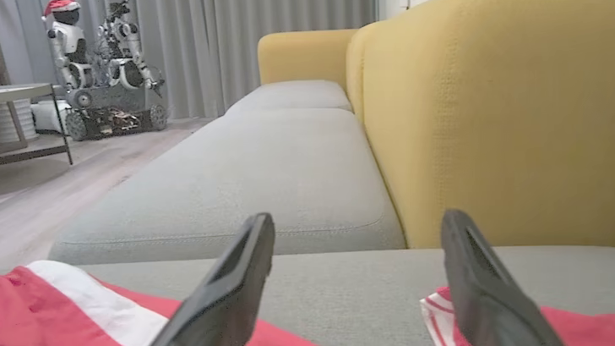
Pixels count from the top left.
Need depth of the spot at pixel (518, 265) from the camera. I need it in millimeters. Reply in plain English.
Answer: Along the camera's viewing axis, the spot at pixel (518, 265) is 413 mm out.
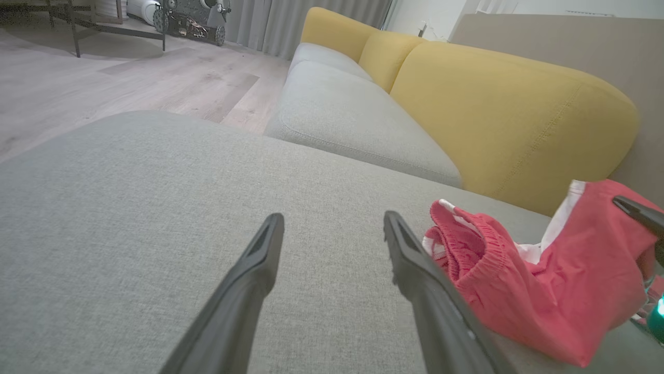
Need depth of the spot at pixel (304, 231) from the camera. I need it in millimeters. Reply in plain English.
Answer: Along the camera's viewing axis, the spot at pixel (304, 231) is 256 mm out.
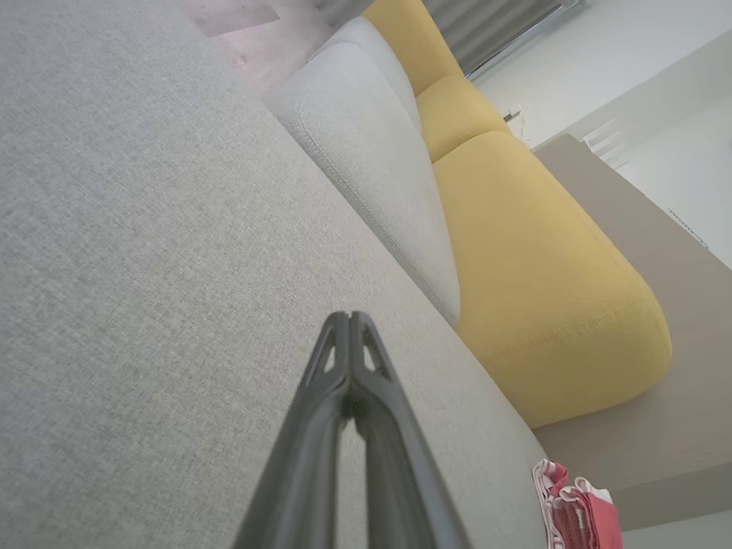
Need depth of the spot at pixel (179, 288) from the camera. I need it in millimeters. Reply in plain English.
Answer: Along the camera's viewing axis, the spot at pixel (179, 288) is 180 mm out.
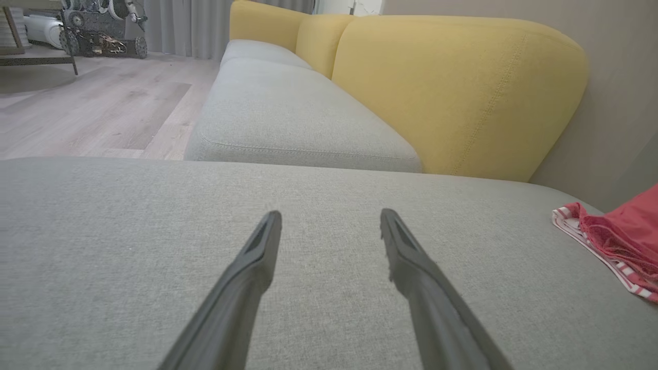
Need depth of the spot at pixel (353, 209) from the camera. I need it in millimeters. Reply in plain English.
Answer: Along the camera's viewing axis, the spot at pixel (353, 209) is 290 mm out.
